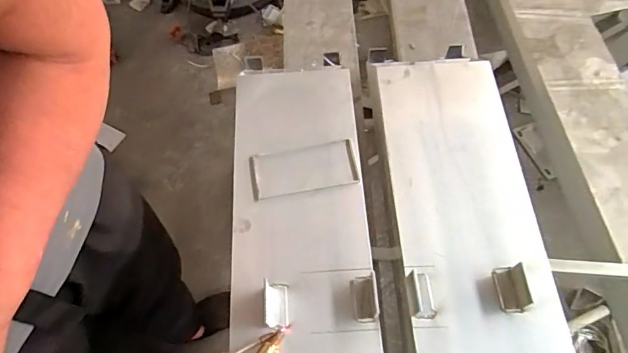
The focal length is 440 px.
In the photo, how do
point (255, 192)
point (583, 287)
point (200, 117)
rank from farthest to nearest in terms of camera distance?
point (200, 117) > point (583, 287) > point (255, 192)

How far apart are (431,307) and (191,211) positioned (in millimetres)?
985

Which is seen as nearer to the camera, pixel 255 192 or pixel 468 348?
pixel 468 348

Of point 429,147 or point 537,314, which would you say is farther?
point 429,147

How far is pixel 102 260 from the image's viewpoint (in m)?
0.514

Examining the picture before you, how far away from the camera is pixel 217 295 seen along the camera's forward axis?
1204 millimetres

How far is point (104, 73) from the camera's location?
318 mm

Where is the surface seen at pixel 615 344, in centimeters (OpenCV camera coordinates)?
(73.1, 40.9, 109.5)

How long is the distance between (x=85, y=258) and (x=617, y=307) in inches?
47.53

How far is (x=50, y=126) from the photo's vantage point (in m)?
0.299

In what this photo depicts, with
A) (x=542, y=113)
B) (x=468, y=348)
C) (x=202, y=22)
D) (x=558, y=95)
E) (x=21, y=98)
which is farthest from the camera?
(x=202, y=22)

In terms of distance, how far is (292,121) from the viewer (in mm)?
557

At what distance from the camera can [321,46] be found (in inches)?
28.10

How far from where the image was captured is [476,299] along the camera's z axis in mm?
461

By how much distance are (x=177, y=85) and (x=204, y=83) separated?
0.110 metres

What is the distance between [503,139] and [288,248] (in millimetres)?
284

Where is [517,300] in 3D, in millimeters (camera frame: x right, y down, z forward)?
(200, 122, 440)

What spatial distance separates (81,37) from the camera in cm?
29.2

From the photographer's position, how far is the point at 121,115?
152.5cm

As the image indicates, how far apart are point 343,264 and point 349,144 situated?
0.148 metres

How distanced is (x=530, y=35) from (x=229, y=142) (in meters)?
0.940

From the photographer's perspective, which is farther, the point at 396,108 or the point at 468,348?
the point at 396,108

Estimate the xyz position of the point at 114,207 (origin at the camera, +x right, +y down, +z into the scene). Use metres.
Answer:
(-0.236, 0.037, 0.513)
